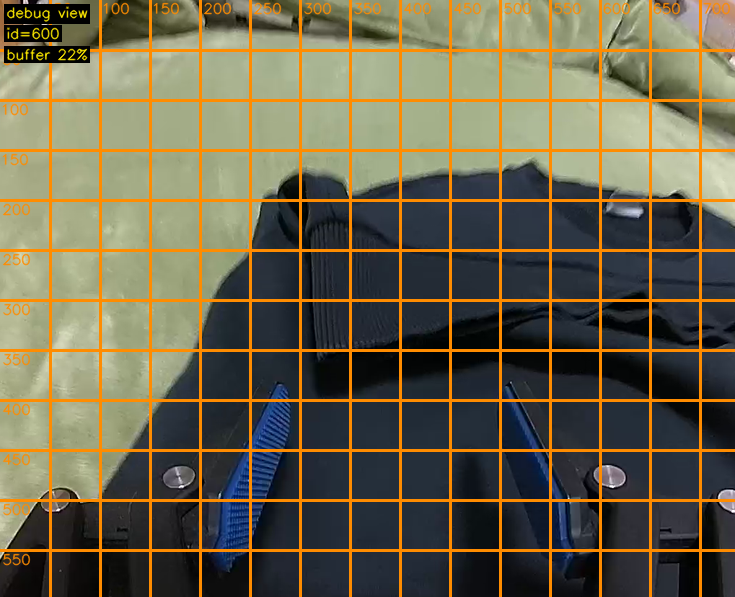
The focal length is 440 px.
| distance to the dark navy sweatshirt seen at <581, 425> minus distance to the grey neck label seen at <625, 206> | -17.0cm |
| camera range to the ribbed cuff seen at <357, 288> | 16.3cm |
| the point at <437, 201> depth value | 28.0cm |
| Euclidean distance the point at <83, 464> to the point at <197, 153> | 24.7cm |
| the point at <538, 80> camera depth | 50.3cm |
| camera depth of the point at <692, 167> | 41.3cm |
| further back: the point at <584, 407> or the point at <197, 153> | the point at <197, 153> |
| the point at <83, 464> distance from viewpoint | 15.3cm |
